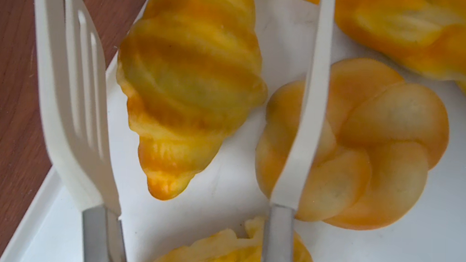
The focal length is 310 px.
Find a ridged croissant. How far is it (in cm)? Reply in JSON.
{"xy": [190, 54], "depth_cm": 14.4}
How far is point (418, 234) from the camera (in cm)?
19.4
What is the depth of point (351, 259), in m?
0.196
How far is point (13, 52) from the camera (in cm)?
19.4
